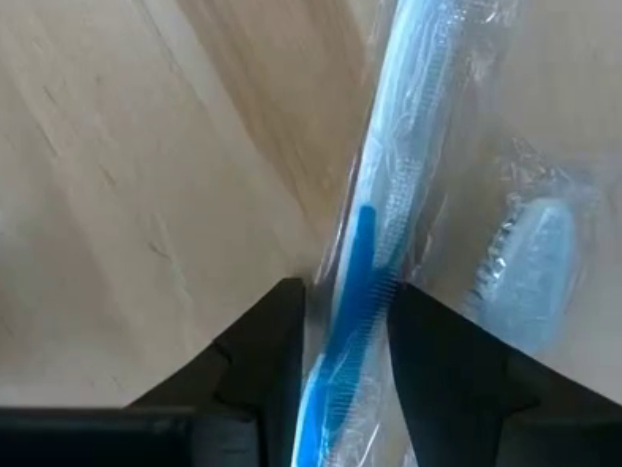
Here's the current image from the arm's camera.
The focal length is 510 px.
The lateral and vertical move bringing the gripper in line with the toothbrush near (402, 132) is 0.9 centimetres right and 3.9 centimetres up.
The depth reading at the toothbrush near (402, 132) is 9.4 centimetres.
